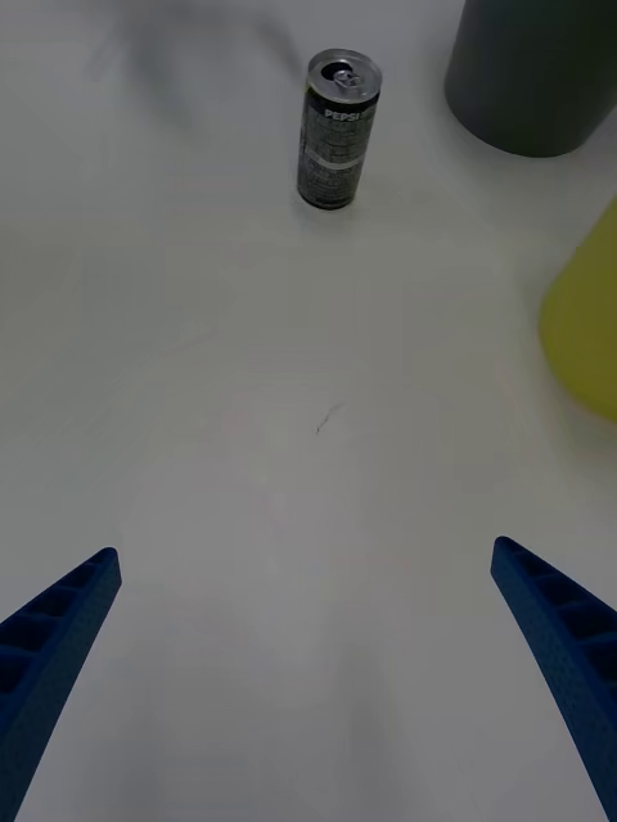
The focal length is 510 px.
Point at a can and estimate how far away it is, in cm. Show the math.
Location: (337, 130)
Edges: (301, 125), (369, 134)
Span in pixels = √((369 - 301)² + (134 - 125)²) = 69 px
Actual span ≈ 4.9 cm
Depth = focal length × actual span / span in pixels = 510 × 4.9 / 69 = 36.2 cm
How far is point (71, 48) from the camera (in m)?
0.46
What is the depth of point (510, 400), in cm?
37.8
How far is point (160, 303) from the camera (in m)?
0.37
